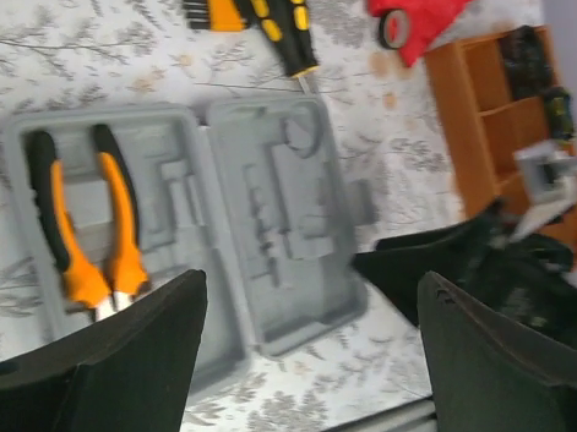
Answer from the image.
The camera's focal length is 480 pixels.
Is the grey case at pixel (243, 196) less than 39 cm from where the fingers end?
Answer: Yes
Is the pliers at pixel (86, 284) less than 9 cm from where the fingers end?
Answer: No
